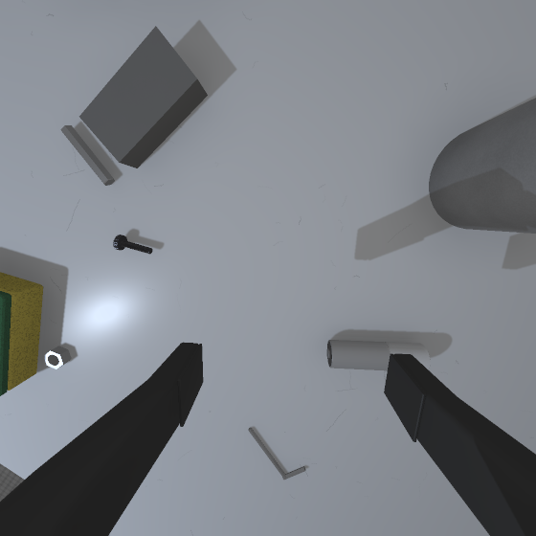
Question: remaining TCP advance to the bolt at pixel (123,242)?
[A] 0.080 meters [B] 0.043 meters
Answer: [A] 0.080 meters

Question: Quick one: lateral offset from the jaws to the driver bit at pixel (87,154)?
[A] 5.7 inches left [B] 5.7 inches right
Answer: [A] 5.7 inches left

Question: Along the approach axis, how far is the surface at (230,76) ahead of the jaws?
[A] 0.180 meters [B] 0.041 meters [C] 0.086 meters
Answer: [C] 0.086 meters

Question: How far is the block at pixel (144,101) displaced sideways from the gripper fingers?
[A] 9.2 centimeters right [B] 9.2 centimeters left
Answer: [B] 9.2 centimeters left

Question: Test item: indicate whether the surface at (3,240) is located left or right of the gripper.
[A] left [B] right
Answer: [A] left

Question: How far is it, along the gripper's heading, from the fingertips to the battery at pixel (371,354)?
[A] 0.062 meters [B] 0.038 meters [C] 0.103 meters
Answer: [A] 0.062 meters

